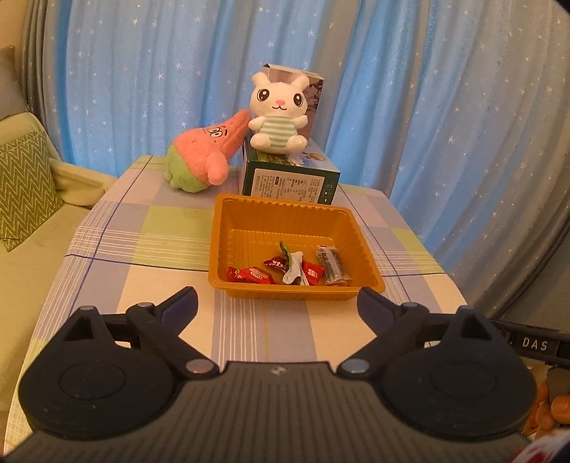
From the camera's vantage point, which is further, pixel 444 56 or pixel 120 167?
pixel 120 167

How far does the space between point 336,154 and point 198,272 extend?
0.683 meters

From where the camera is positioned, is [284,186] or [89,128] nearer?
[284,186]

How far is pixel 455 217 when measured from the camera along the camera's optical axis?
0.953 m

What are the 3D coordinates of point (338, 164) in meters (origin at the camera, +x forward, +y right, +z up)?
(0.936, 0.219, 0.221)

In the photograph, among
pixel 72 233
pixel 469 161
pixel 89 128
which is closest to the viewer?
pixel 469 161

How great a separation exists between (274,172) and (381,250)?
30.2cm

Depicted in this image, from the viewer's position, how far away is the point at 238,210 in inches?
19.99

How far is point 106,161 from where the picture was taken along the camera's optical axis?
105.2 cm

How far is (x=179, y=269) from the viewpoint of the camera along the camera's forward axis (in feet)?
1.398

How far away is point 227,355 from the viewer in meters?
0.323

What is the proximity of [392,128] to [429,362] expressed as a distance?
86.1 centimetres

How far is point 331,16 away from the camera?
568 millimetres

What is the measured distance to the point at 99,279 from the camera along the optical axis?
0.358 metres

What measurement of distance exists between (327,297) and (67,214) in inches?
44.33

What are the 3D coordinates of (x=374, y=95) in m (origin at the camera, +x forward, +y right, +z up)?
(0.779, 0.324, 0.435)

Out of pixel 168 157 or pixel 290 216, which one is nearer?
pixel 290 216

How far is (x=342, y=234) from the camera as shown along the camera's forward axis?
0.537 meters

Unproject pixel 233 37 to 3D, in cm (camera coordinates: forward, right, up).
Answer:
(71.0, -14.6, 61.8)

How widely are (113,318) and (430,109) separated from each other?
3.166ft

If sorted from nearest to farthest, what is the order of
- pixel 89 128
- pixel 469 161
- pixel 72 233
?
pixel 469 161, pixel 72 233, pixel 89 128

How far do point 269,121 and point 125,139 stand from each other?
2.589 ft

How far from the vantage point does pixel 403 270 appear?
0.541 meters
